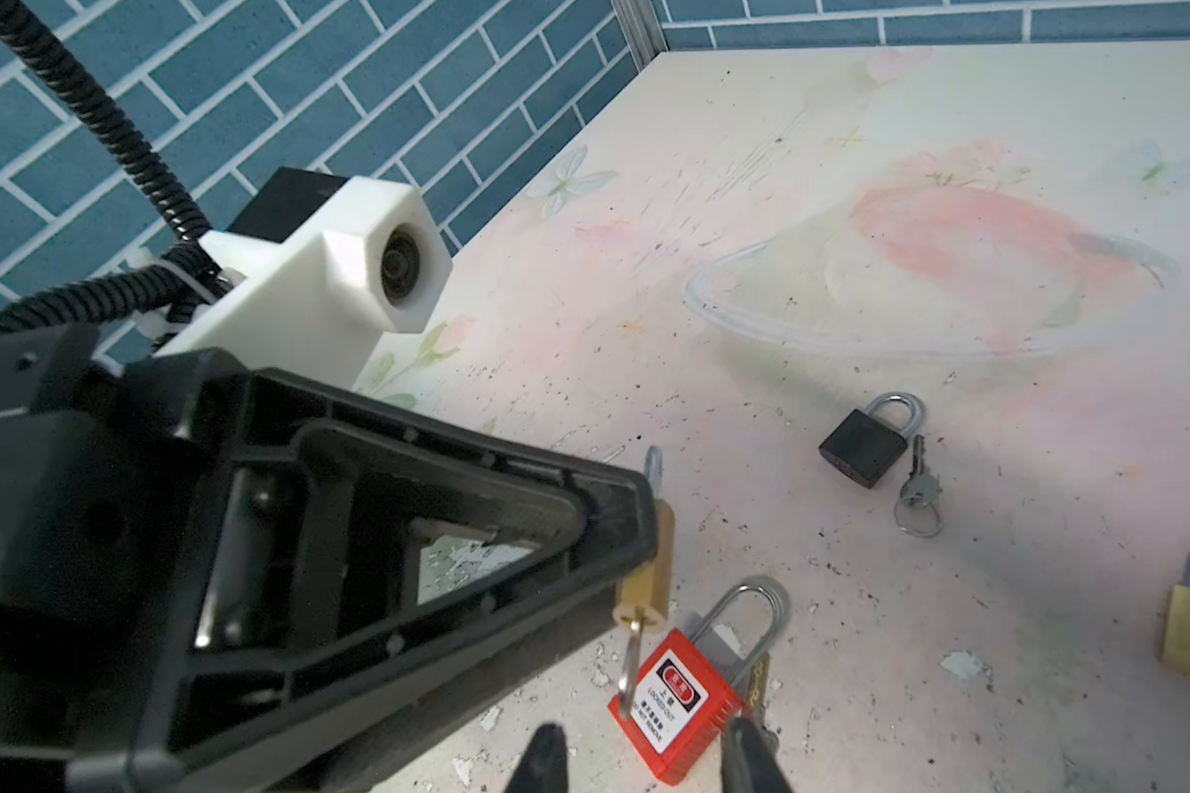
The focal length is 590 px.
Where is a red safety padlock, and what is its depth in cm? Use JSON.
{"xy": [687, 699], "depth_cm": 25.2}
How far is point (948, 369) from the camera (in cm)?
31.3
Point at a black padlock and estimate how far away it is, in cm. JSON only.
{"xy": [862, 447], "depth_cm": 29.5}
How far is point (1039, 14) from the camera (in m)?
0.45
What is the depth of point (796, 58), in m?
0.57
